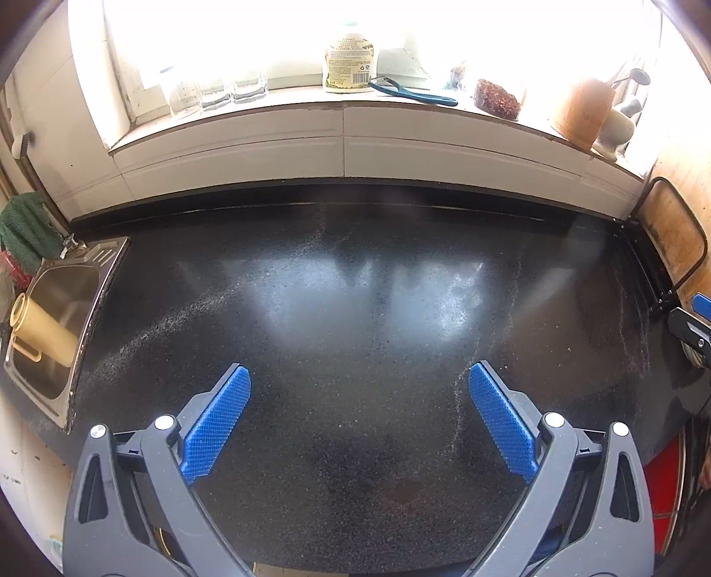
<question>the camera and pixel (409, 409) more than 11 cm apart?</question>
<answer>yes</answer>
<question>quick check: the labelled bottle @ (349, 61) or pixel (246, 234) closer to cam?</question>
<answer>It looks like the labelled bottle @ (349, 61) is nearer.</answer>
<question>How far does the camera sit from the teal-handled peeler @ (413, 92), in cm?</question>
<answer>31.7 cm or so.</answer>
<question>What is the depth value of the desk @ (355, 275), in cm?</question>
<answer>It's 36.0 cm away.</answer>
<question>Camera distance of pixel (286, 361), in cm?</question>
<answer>Pixel (286, 361) sits about 29.3 cm away.</answer>
